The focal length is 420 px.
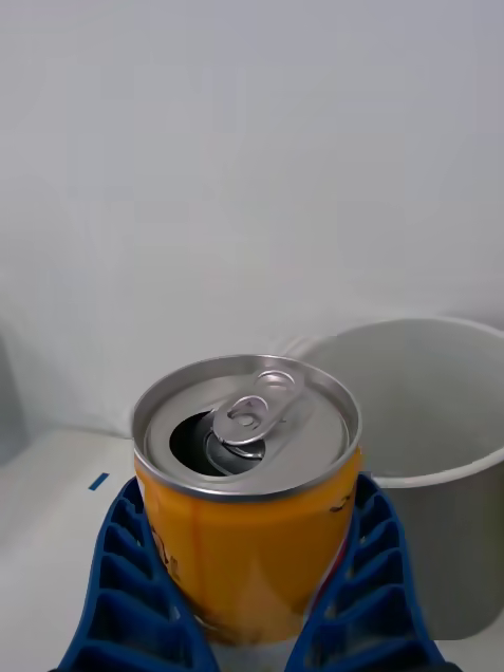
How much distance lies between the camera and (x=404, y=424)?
44.1 centimetres

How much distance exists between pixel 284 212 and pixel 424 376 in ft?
0.697

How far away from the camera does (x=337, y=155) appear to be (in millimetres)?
364

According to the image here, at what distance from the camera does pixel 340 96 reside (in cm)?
34.3

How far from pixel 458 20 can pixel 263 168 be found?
18.2 cm

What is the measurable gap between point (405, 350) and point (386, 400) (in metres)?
0.061

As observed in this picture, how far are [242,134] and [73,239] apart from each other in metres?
0.283

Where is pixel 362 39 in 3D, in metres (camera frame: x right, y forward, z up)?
(0.086, 0.320, 0.230)

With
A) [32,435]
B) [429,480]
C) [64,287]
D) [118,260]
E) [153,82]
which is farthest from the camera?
[32,435]

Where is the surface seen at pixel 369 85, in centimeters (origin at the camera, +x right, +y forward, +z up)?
(9.4, 33.1, 20.1)

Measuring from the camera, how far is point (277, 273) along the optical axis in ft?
1.454

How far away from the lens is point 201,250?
1.546 ft

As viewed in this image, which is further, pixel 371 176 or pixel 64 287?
pixel 64 287

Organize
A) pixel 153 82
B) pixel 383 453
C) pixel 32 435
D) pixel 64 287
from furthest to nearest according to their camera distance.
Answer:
pixel 32 435
pixel 64 287
pixel 383 453
pixel 153 82

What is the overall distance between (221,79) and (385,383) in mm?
331

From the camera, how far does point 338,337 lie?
1.356 ft

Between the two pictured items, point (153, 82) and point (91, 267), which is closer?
point (153, 82)

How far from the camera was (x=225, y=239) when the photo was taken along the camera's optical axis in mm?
452

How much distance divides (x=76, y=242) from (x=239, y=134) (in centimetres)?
27.8

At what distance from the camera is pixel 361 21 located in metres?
0.316

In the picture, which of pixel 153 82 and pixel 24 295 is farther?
pixel 24 295

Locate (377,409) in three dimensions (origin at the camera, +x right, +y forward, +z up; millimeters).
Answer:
(133, 438, -77)

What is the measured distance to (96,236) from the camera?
528 mm
